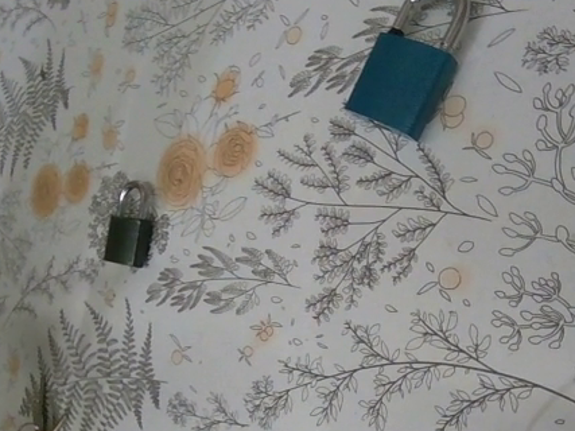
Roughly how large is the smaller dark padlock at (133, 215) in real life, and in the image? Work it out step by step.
Actual size ≈ 5.2 cm
Endpoints: (123, 265), (140, 181)
Apparent size = √((140 − 123)² + (265 − 181)²) = 86 px
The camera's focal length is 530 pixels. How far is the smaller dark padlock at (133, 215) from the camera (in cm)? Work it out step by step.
Depth = focal length × actual size / apparent size = 530 × 5.2 / 86 = 32.0 cm
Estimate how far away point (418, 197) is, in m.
0.22
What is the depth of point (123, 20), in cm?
34.4
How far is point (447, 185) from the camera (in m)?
0.21
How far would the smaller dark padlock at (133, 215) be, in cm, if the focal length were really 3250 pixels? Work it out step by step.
Depth = focal length × actual size / apparent size = 3250 × 5.2 / 86 = 196.5 cm
